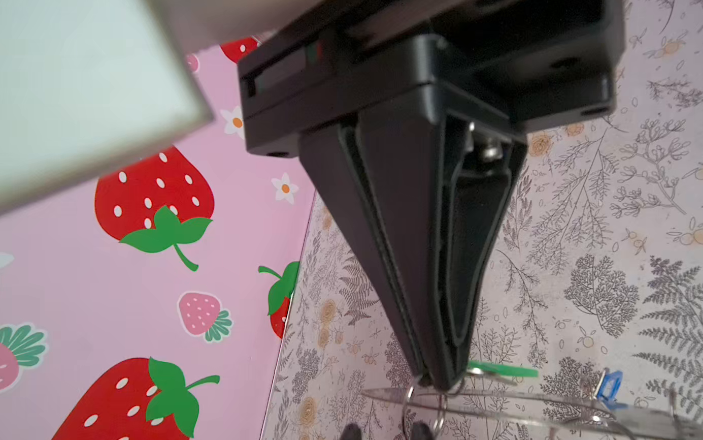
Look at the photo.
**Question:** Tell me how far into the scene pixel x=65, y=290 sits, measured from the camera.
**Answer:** It's 50.4 centimetres away.

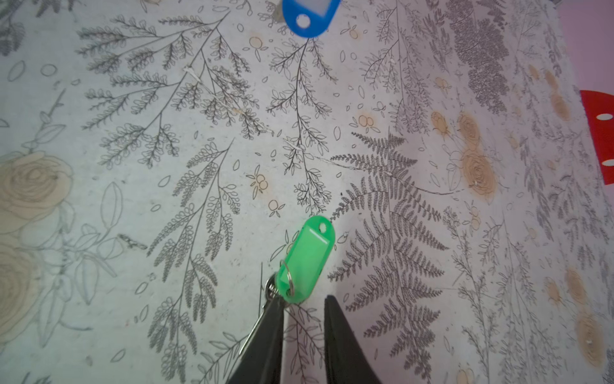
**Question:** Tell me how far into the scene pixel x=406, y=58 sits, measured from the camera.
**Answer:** It's 20.3 centimetres away.

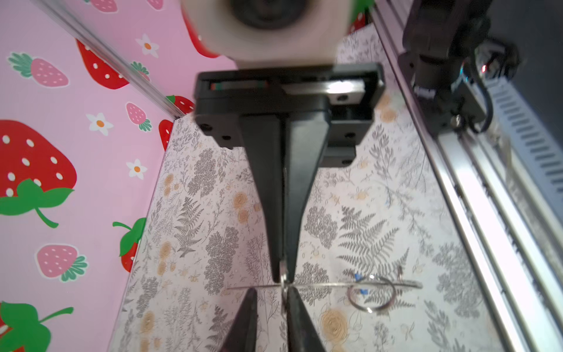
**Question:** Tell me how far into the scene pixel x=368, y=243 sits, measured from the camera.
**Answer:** It's 31.2 centimetres away.

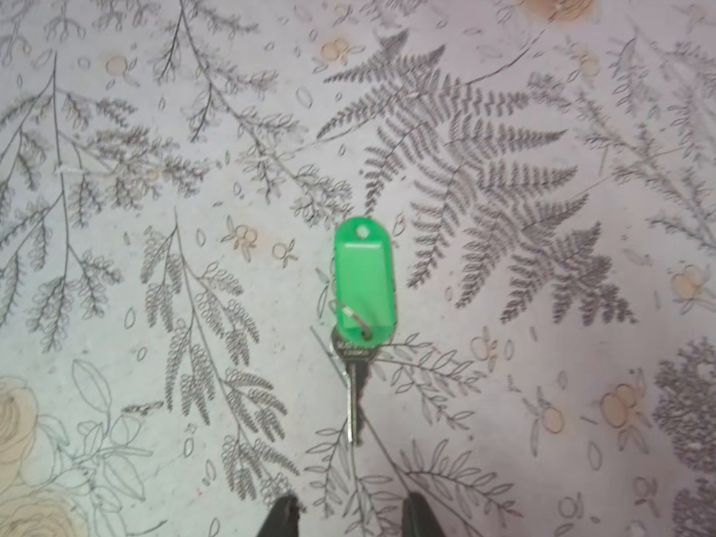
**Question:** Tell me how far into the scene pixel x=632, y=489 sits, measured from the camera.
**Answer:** It's 15.1 centimetres away.

